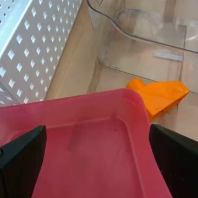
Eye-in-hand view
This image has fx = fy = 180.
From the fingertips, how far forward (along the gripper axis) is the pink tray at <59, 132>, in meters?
0.121 m
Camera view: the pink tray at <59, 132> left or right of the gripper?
left
